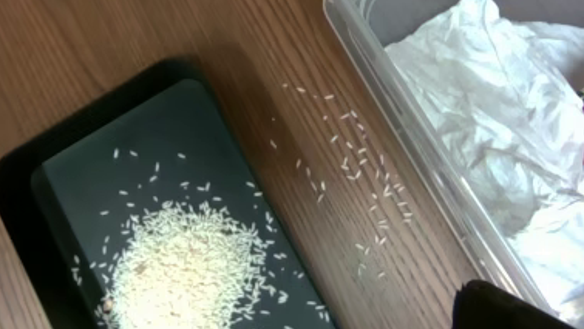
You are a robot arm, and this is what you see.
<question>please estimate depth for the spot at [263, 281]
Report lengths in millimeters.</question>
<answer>Roughly 380 millimeters from the viewpoint.</answer>
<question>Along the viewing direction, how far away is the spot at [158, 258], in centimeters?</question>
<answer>38.2 centimeters from the camera.</answer>
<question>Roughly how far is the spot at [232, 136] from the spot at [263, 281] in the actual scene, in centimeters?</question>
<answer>I'd say 11.0 centimeters.</answer>
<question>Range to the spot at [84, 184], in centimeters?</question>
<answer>That's 38.6 centimeters.</answer>
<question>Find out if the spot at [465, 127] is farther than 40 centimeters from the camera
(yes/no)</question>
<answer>no</answer>
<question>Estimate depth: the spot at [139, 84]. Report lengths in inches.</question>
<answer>14.3 inches, roughly.</answer>
